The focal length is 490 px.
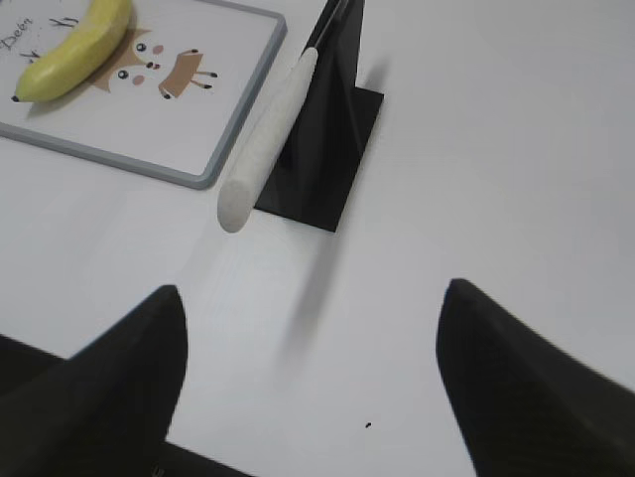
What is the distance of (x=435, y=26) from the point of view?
518 mm

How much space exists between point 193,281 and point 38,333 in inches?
4.59

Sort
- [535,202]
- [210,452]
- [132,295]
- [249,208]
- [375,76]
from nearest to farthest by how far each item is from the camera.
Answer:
[249,208], [210,452], [132,295], [535,202], [375,76]

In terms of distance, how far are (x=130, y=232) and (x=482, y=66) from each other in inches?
14.61

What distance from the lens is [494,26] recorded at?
519mm

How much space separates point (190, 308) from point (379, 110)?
0.250m

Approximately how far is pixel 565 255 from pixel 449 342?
330 mm

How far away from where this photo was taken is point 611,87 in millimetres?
482

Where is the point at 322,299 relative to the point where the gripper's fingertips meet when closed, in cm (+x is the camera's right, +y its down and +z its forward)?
(0.4, 3.6, 25.7)

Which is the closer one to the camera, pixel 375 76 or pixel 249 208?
pixel 249 208

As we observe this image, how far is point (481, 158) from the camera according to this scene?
1.448 ft

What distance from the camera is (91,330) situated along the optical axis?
365 millimetres

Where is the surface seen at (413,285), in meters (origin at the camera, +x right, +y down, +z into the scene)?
(0.074, 0.051, 0.384)

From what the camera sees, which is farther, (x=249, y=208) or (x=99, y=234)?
(x=99, y=234)

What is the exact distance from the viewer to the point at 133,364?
8.9 centimetres

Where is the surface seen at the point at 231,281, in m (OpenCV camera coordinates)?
(-0.069, 0.048, 0.384)

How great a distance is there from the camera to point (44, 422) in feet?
0.218

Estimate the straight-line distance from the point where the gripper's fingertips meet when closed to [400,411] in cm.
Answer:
25.1

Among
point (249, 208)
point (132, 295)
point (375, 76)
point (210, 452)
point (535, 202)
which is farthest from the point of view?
point (375, 76)

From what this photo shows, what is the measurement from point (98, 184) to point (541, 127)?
404 millimetres

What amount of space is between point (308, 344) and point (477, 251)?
0.157 m

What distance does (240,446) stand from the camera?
329mm

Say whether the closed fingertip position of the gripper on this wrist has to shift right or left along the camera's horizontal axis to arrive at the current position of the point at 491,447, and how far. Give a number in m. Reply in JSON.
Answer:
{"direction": "right", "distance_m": 0.034}

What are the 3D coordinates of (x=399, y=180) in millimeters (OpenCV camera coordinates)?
(71, -35, 430)

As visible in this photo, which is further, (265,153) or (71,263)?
(71,263)

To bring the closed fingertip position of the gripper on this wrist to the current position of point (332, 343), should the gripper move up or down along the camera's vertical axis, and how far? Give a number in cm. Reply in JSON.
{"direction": "down", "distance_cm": 6.6}

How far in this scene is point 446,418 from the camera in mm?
338
